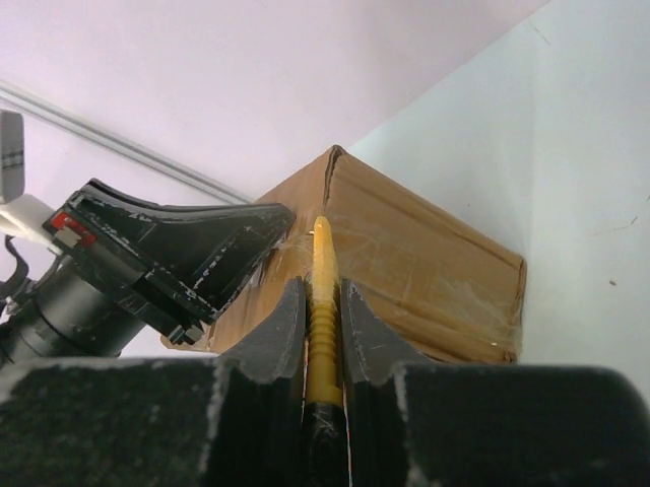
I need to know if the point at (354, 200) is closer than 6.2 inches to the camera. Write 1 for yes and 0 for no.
0

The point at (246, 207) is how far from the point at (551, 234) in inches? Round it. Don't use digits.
ten inches

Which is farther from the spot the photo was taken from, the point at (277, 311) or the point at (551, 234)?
the point at (551, 234)

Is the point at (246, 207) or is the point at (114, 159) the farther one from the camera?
the point at (114, 159)

